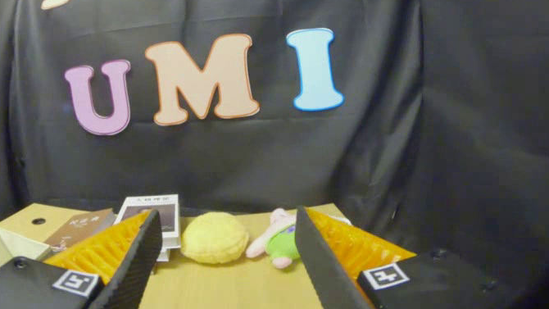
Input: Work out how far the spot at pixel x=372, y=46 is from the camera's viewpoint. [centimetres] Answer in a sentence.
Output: Looking through the camera, the spot at pixel x=372, y=46 is about 89.4 cm away.
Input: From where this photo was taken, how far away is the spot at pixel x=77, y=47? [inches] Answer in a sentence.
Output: The camera sees the spot at pixel x=77, y=47 at a depth of 30.9 in.
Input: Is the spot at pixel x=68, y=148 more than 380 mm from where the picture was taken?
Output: Yes.
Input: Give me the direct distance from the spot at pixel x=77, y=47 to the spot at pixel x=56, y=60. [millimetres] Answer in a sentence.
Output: The spot at pixel x=56, y=60 lies at a distance from the spot at pixel x=77, y=47 of about 124 mm.
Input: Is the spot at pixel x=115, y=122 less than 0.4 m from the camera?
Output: No.
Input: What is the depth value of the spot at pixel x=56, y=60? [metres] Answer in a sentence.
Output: Relative to the camera, the spot at pixel x=56, y=60 sits at a depth of 0.781 m.
